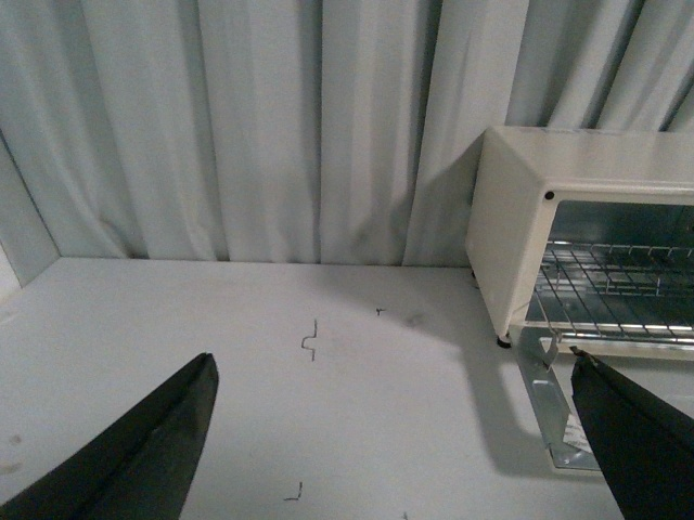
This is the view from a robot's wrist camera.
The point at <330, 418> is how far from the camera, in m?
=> That's 0.400 meters.
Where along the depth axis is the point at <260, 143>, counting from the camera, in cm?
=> Estimated at 52.1 centimeters.
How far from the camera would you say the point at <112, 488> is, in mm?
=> 63 millimeters from the camera.
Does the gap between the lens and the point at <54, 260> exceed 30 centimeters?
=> Yes.
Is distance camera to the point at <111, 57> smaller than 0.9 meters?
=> Yes.
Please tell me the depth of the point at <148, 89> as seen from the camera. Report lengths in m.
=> About 0.482 meters from the camera.
